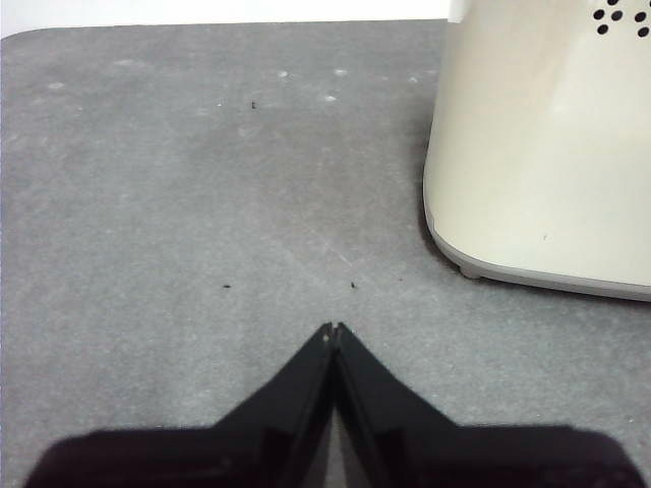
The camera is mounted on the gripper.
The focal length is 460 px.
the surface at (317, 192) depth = 0.33 metres
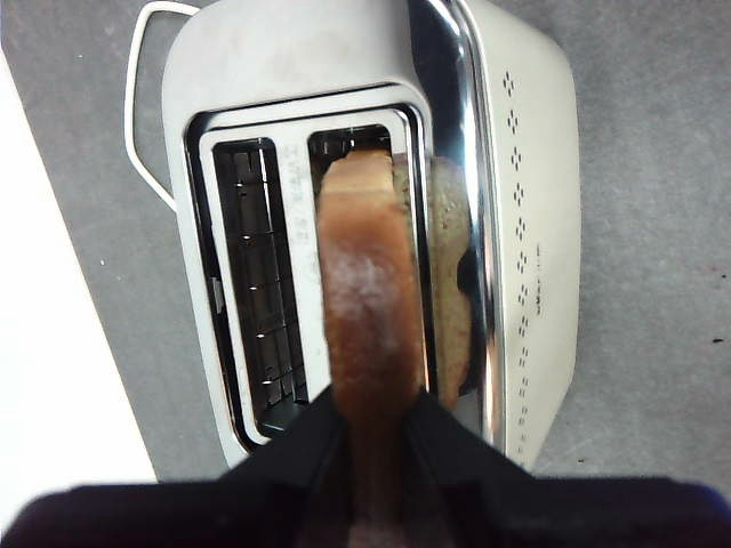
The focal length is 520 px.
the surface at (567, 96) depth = 0.27 metres
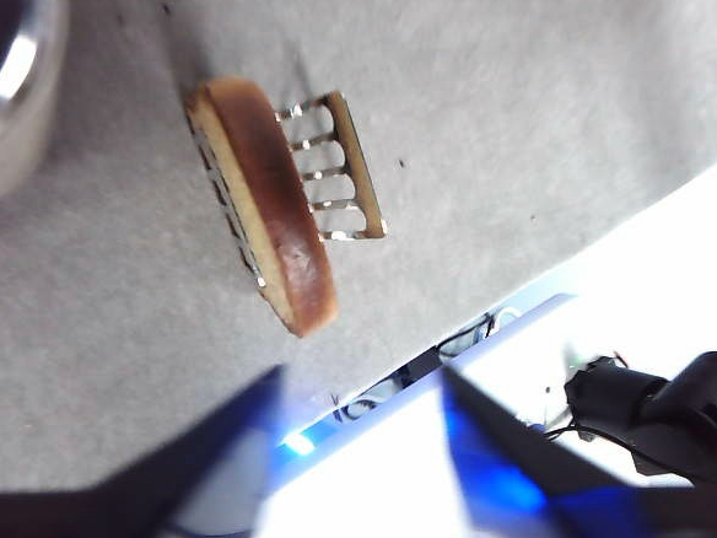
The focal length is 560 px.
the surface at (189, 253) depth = 0.31 metres
